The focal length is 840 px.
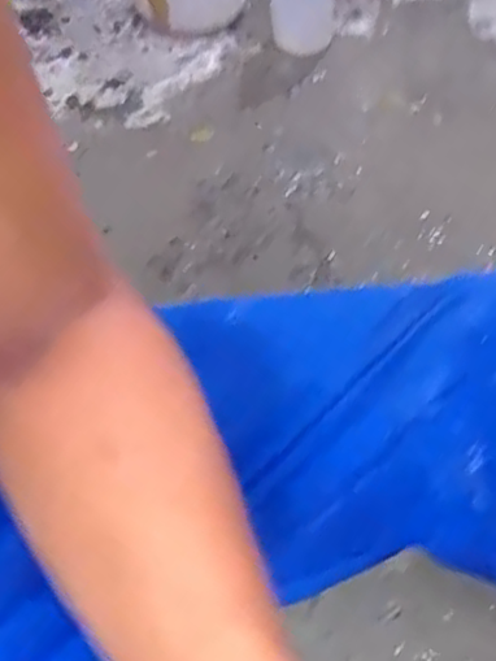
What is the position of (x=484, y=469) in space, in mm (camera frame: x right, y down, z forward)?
(129, 75, 443)

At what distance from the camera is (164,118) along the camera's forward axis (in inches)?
42.95

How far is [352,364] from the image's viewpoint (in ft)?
1.396

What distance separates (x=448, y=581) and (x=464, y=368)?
0.333 meters

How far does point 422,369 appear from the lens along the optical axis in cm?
42.3

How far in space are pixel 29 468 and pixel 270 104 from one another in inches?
33.01

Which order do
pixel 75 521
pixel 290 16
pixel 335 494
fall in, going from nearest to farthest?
pixel 75 521 → pixel 335 494 → pixel 290 16

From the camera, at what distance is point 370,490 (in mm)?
426

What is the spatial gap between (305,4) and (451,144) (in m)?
0.271

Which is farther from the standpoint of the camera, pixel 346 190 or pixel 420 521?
pixel 346 190

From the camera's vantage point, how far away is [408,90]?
1.088m

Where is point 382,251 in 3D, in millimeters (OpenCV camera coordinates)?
(149, -87, 913)

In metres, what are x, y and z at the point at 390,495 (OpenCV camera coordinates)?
(0.075, 0.086, 0.432)

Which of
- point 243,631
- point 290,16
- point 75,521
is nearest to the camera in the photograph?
point 243,631

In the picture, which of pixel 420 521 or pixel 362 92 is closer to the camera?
pixel 420 521

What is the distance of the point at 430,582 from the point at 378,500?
0.301 m

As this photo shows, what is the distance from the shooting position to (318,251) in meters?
0.924

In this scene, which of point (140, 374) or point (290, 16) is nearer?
point (140, 374)

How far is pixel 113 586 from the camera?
0.301 m

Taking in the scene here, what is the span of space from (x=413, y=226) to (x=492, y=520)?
526 mm

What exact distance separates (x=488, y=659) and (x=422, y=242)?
442mm

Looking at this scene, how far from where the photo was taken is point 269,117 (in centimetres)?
106.8

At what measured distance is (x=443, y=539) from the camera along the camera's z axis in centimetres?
45.3
